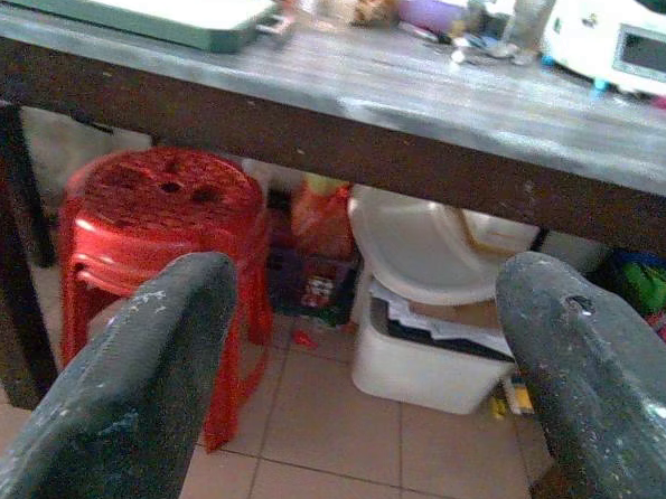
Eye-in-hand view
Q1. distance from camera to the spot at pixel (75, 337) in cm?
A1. 73

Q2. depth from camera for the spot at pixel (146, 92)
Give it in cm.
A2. 43

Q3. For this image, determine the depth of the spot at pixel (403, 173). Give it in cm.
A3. 47

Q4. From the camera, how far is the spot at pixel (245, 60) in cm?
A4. 45

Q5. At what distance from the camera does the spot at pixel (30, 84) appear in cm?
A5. 45

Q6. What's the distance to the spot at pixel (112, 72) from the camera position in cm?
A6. 42

